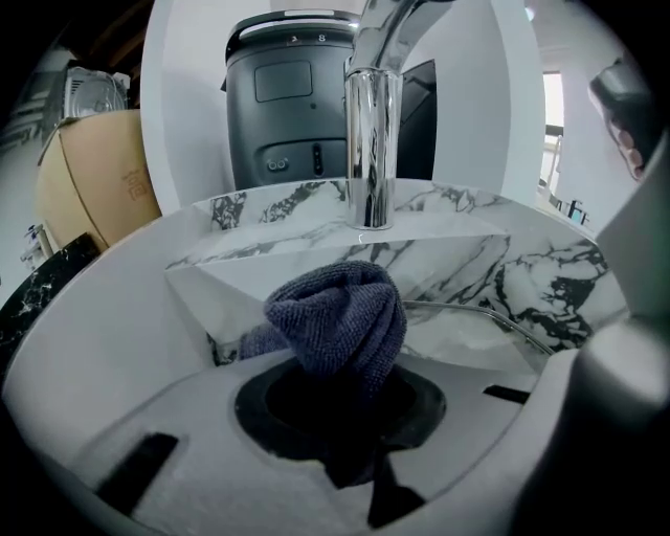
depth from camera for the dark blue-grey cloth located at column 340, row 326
approximately 0.068 m
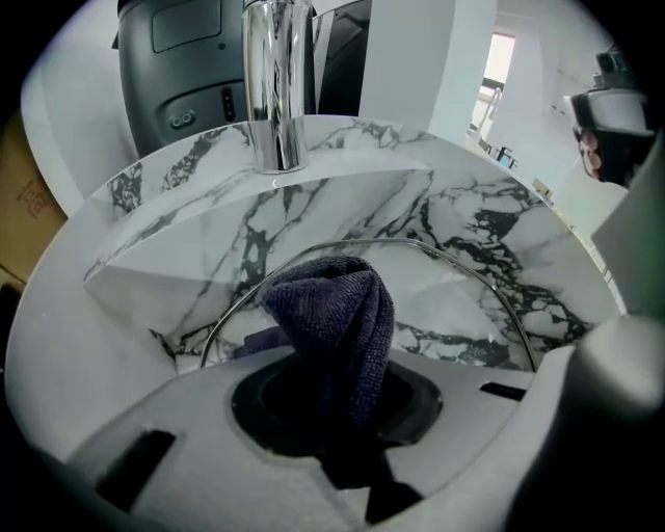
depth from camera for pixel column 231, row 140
approximately 0.107 m
